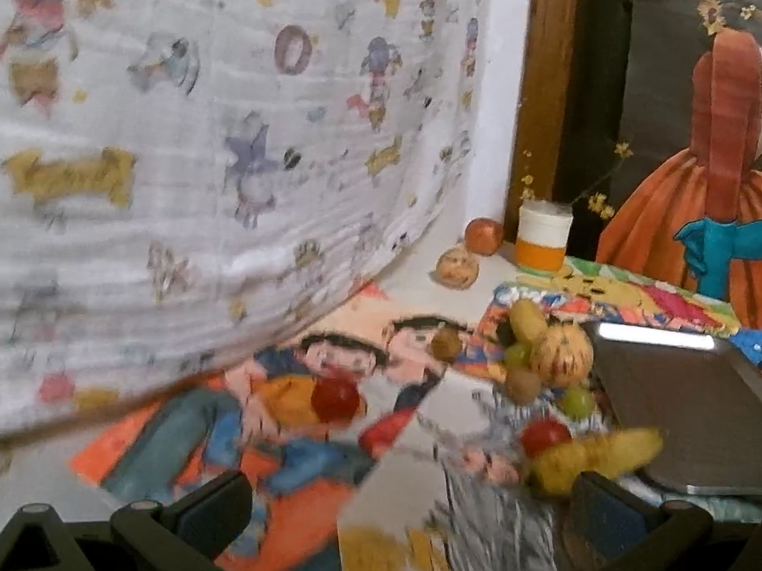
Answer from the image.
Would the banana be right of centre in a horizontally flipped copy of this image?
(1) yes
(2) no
2
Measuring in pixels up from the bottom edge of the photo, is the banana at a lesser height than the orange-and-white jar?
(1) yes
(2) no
1
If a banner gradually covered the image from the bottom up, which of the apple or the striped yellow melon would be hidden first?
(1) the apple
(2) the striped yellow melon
2
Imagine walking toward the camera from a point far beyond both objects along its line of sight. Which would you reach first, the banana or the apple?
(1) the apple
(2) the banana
1
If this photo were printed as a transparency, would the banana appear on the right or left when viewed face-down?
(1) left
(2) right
1
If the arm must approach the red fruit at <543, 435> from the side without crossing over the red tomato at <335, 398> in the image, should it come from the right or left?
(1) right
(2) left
1
